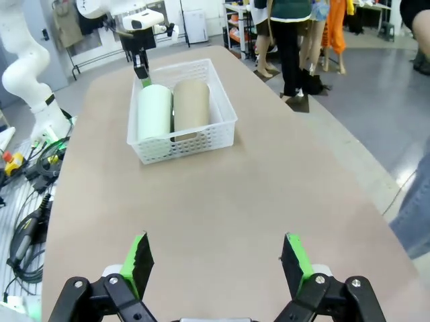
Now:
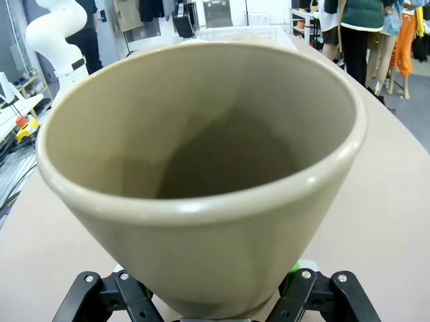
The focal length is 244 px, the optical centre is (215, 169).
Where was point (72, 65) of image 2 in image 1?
[46, 101]
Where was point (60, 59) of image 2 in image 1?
[35, 98]
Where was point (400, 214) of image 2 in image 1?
[292, 180]
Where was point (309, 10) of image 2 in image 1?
[241, 3]
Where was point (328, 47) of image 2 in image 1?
[262, 38]
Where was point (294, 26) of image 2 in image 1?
[228, 20]
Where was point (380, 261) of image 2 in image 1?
[280, 206]
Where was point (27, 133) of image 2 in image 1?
[16, 166]
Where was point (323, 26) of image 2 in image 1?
[255, 20]
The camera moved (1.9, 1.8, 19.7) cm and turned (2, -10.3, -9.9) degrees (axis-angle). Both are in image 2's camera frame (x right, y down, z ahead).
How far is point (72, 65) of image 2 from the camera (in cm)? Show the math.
Same point in image 1: (46, 101)
Lens distortion: too large to triangulate
Depth by eye ≈ 64.0 cm
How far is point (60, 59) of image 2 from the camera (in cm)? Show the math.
Same point in image 1: (35, 98)
Lens distortion: too large to triangulate
Depth by eye ≈ 60.4 cm
